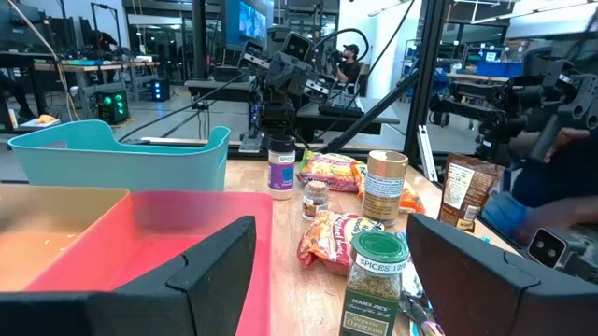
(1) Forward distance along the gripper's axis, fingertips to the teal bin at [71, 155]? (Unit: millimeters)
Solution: 257 millimeters
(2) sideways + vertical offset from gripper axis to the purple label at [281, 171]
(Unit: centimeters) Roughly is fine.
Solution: 5 centimeters left, 13 centimeters down
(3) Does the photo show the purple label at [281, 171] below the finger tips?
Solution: no
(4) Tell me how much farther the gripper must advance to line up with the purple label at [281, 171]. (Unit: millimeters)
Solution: 402 millimeters
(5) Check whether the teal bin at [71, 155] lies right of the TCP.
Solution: no
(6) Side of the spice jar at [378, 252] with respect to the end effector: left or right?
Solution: right
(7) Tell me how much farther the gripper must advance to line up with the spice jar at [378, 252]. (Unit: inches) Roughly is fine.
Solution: 4 inches
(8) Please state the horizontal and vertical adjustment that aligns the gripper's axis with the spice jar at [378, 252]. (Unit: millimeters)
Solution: 46 millimeters right, 75 millimeters down
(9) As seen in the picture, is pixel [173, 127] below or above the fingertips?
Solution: above
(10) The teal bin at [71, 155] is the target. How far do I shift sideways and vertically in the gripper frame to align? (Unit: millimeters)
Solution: 296 millimeters left, 53 millimeters down
